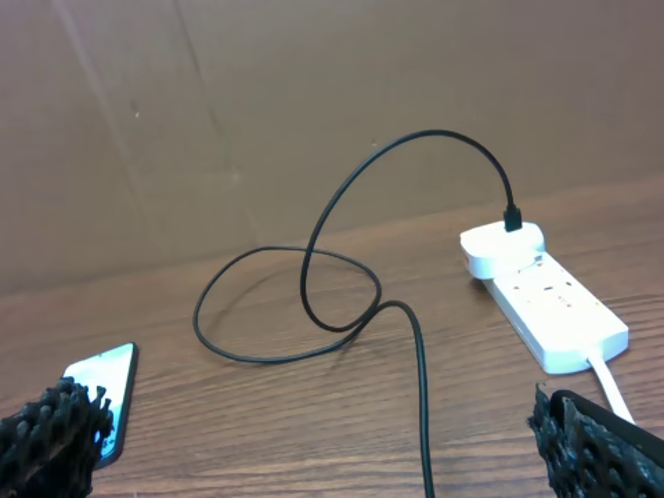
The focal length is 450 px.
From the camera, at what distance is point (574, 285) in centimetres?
37.0

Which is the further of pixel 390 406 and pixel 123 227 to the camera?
pixel 123 227

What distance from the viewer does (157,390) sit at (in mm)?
411

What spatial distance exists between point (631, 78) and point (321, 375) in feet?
1.68

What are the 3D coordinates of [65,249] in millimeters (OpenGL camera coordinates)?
(-410, -1, -683)

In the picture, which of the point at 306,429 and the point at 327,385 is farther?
the point at 327,385

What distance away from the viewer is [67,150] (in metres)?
0.61

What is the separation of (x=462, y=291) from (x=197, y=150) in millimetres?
391

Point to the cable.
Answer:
[422, 403]

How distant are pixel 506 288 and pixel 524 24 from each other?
0.33 m

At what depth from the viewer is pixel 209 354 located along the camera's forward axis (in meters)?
0.44

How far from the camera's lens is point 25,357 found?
52.2cm

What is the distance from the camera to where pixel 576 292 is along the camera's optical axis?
36.1 centimetres

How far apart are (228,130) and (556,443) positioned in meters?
0.57

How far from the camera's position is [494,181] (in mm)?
604

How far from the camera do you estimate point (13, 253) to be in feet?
2.27

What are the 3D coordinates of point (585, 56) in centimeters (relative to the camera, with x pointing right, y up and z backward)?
(30.2, 23.0, -53.1)

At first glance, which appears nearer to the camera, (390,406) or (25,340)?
(390,406)
